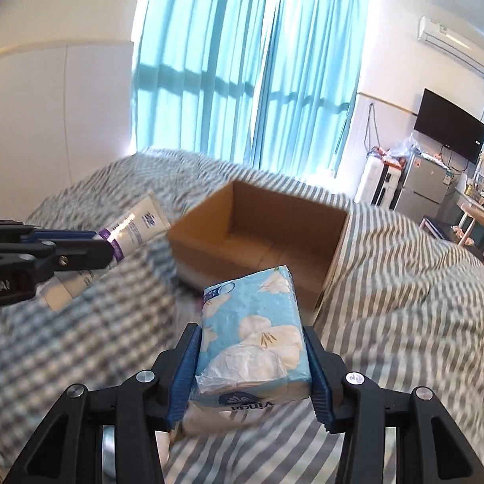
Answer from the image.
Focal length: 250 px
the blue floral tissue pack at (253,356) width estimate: 4 cm.
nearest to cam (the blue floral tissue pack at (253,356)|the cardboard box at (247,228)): The blue floral tissue pack.
